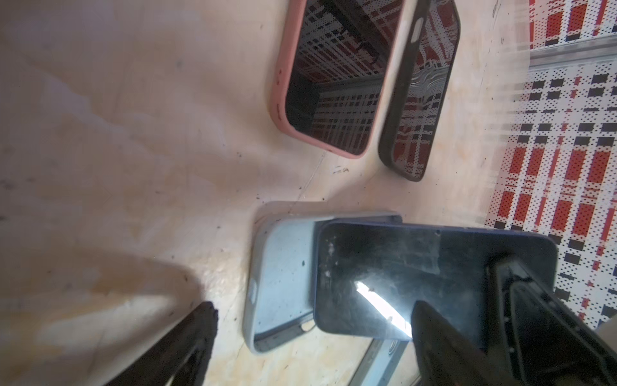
**Is the black-cased phone at (421,100) at less than 40cm from the camera?**
yes

**Is the pink-cased phone at (333,77) at less than 7cm from the camera?**
no

**Is the surface at (469,366) at less than 3cm from the camera?**
no

**Is the surface at (462,165) at less than 69cm from the camera?**
yes

**Is the surface at (569,144) at less than 40cm from the camera?**
no

